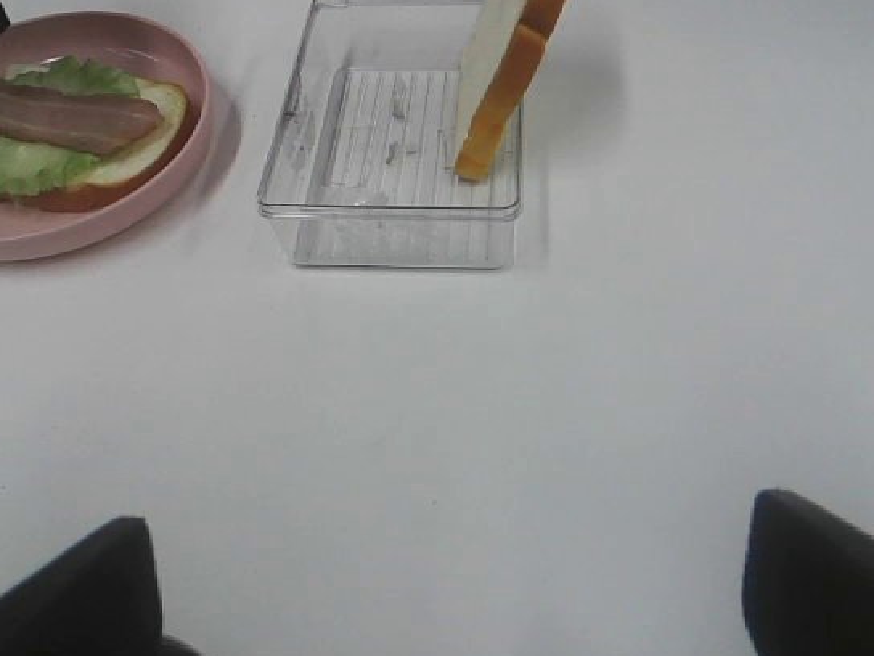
Input: What planar move lines the claw up with the bread slice located at 503,55, no forward motion? A rough figure will do. Say it as you would aloud.
Output: right by thirty-nine millimetres and up by sixty-seven millimetres
Input: Ignoring left-right and up-down, how far ahead of the fingers along the gripper's axis is the bread slice located at 503,55? A rough figure will do. Say it as you would aloud.
Output: three hundred thirteen millimetres
